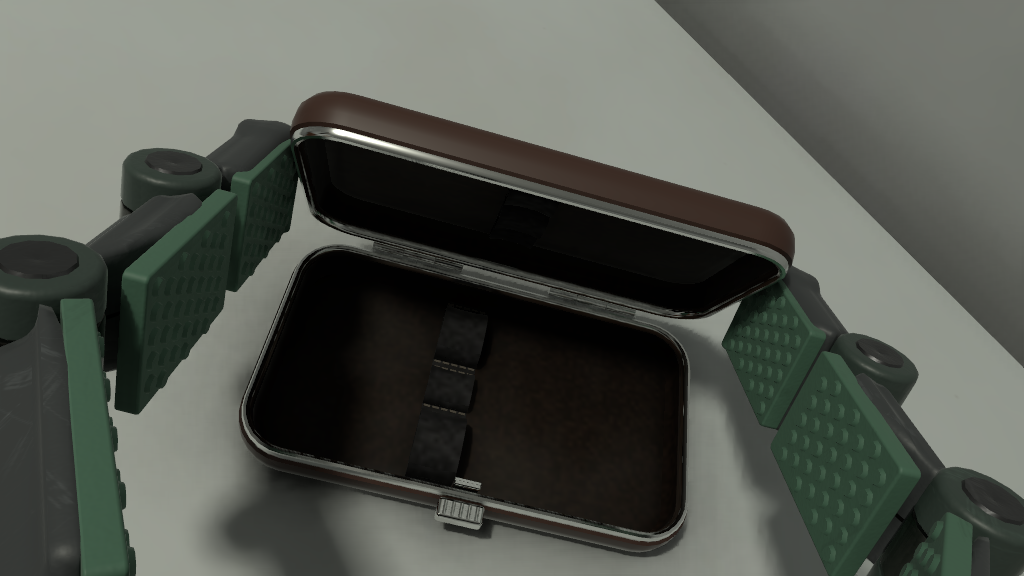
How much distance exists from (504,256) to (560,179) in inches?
2.29

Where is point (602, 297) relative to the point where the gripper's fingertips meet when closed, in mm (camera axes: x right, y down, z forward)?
(21, 7, 37)

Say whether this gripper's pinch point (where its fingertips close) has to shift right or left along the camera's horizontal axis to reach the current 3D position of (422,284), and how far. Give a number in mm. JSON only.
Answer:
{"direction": "left", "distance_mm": 27}

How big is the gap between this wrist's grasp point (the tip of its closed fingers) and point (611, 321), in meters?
0.049

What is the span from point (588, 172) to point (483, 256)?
5.9 cm

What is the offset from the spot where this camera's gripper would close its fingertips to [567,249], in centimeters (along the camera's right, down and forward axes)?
(1.1, -0.5, 3.1)

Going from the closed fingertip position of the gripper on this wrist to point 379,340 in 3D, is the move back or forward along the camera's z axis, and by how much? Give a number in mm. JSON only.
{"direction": "forward", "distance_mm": 29}

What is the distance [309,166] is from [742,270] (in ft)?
0.331

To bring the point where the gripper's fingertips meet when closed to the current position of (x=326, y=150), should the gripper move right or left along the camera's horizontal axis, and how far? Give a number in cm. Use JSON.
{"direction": "left", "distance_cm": 4.5}

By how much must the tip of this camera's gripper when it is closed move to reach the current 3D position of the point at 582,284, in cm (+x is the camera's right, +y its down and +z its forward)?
(1.6, 0.4, 3.7)

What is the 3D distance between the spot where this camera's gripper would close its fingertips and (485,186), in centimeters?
2.0

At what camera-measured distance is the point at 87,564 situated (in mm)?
66

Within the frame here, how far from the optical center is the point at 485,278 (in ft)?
0.747

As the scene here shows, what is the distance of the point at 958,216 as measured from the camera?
0.303 meters

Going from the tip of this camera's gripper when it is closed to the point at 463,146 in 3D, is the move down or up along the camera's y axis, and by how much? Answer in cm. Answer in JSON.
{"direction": "up", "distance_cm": 2.2}

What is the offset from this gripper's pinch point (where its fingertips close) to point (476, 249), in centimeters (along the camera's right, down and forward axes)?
(-1.2, -0.5, 3.5)

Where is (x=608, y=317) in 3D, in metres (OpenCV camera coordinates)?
(0.026, 0.008, 0.210)

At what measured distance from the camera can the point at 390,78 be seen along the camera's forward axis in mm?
273

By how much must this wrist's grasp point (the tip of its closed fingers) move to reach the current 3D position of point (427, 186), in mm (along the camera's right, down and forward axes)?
(-22, -19, 11)

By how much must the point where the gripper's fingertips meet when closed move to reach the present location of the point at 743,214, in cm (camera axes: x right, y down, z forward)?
(4.3, -1.0, -1.6)
